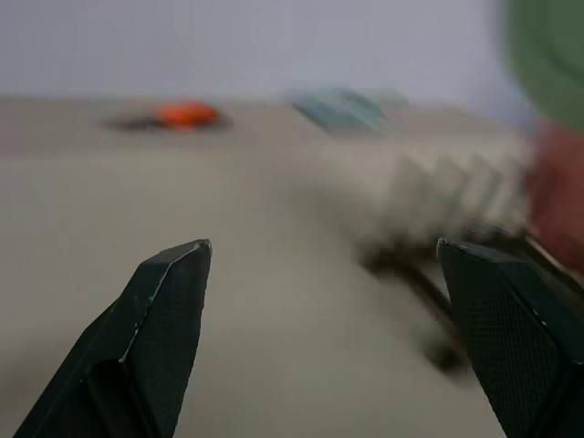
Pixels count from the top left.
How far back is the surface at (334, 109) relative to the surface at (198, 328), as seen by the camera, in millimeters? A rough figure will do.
520 millimetres
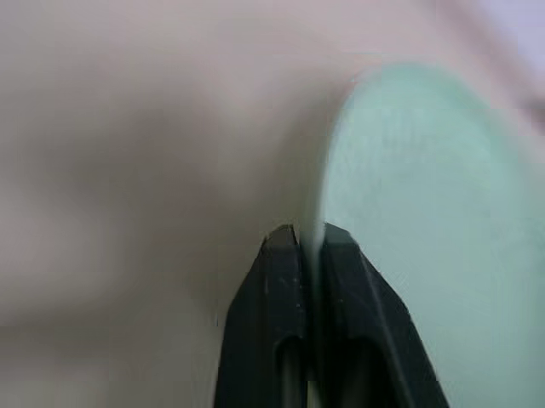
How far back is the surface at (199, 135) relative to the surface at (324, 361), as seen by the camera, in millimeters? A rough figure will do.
55 millimetres
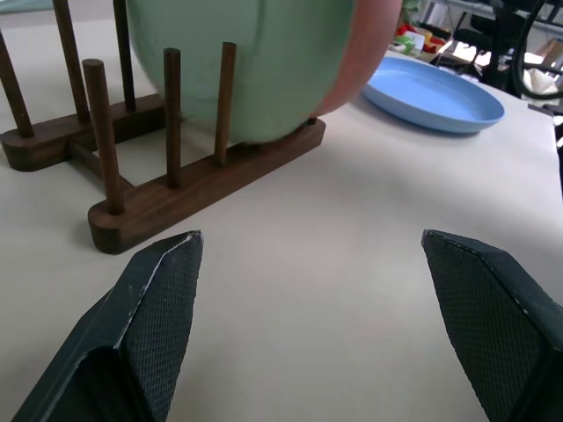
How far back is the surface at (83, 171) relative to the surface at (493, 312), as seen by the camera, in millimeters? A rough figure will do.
157 millimetres
